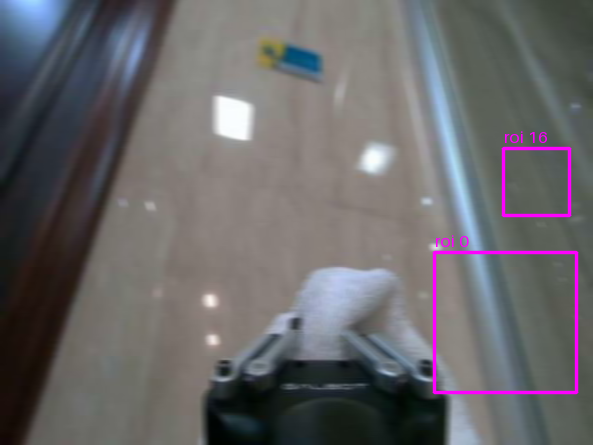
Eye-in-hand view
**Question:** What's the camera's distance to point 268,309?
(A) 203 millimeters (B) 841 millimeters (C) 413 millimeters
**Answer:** C

